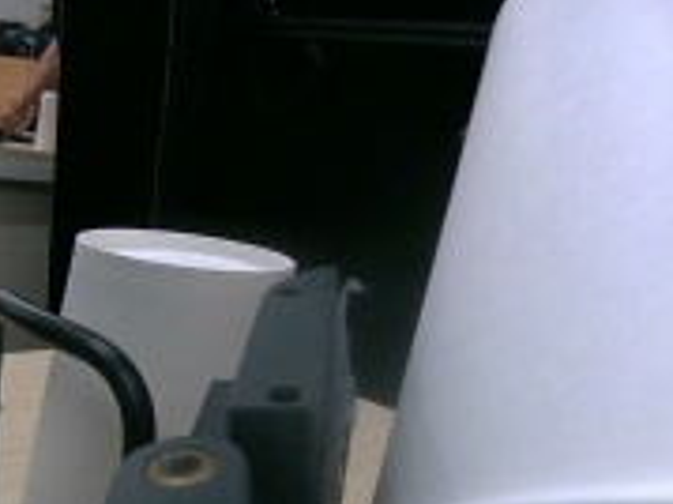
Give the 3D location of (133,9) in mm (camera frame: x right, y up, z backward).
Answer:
(-341, 408, -1402)

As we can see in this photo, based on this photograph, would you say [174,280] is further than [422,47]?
No

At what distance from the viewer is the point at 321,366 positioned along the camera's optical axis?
0.09 m

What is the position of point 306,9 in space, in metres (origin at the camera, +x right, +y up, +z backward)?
(-0.046, 0.376, -1.288)

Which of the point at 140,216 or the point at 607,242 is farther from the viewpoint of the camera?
the point at 140,216

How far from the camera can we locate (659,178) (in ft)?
0.30

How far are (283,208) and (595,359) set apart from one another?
4.055ft

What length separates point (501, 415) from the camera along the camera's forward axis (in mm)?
83

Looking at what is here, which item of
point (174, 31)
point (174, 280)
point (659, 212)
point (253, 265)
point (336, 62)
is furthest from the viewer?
point (174, 31)

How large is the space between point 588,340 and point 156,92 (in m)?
1.45

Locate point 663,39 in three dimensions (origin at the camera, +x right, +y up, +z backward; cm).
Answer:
(4.4, 2.8, -10.9)

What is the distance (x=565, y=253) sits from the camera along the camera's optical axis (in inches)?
3.61

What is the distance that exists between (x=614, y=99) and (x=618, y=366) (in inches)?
1.61

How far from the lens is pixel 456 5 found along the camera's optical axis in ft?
3.63

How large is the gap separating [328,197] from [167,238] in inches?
40.38

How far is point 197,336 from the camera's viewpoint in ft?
0.60

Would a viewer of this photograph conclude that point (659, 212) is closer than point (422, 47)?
Yes

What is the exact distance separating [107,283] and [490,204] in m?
0.10

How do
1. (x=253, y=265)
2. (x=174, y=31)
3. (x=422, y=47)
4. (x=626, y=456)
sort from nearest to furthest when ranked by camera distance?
(x=626, y=456) < (x=253, y=265) < (x=422, y=47) < (x=174, y=31)

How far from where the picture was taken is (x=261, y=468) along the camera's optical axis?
0.257 feet

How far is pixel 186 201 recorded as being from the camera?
4.806 ft

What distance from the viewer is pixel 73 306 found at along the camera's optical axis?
19.0 cm

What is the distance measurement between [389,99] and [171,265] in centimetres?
102.5
